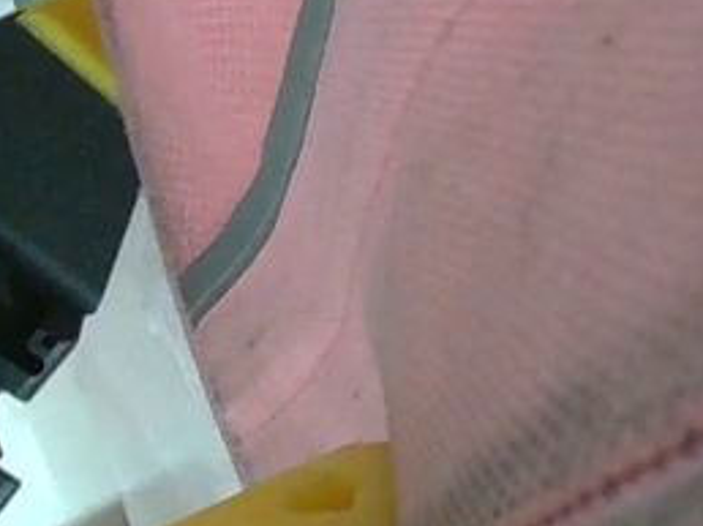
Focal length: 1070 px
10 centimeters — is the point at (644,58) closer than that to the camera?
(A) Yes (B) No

(A) Yes

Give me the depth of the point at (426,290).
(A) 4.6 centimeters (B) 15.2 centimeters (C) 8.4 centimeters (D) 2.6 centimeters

(C) 8.4 centimeters

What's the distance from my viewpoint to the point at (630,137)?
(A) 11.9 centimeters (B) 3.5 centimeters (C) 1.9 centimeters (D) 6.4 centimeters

(D) 6.4 centimeters

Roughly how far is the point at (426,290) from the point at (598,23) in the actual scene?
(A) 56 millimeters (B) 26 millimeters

(B) 26 millimeters

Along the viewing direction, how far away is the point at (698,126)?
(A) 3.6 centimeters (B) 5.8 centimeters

(B) 5.8 centimeters

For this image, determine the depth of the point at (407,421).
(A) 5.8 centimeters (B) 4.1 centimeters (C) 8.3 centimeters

(C) 8.3 centimeters

